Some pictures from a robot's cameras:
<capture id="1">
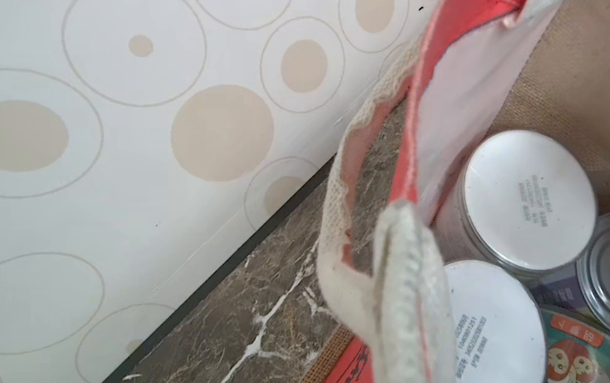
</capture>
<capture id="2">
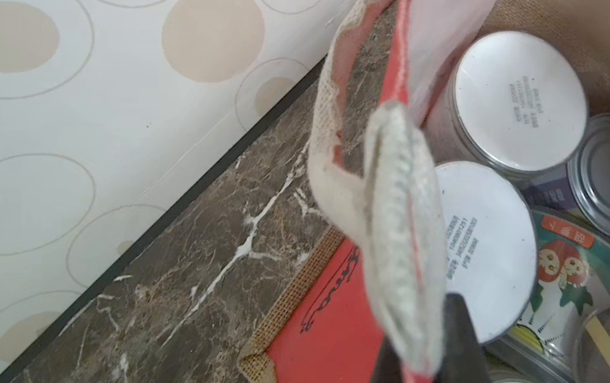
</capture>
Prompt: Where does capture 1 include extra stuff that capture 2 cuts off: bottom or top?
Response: top

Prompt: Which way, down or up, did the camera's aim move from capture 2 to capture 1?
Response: up

